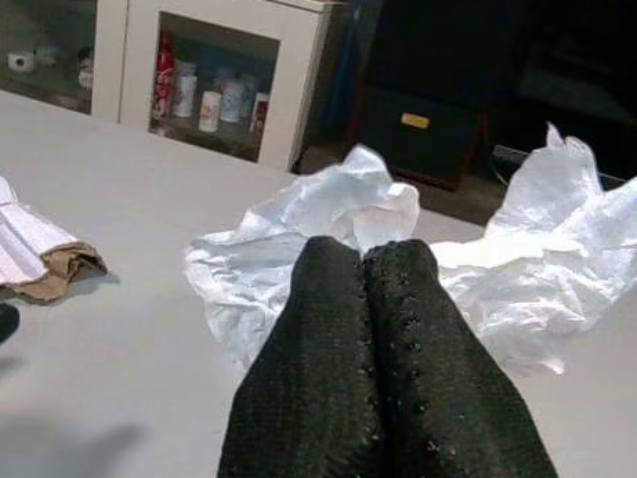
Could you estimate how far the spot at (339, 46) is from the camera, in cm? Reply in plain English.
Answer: Maybe 122.2 centimeters.
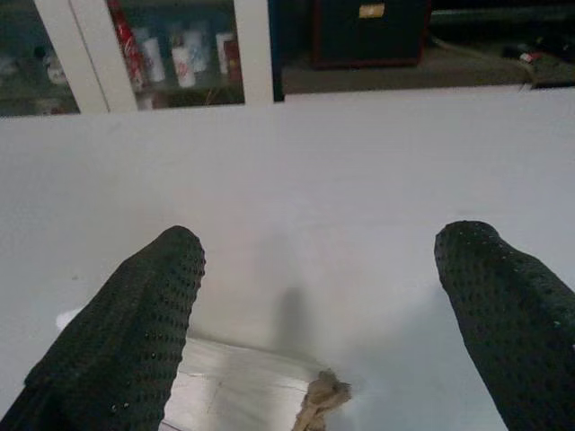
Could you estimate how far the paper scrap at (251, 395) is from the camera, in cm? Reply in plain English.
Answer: Maybe 17.1 centimeters.
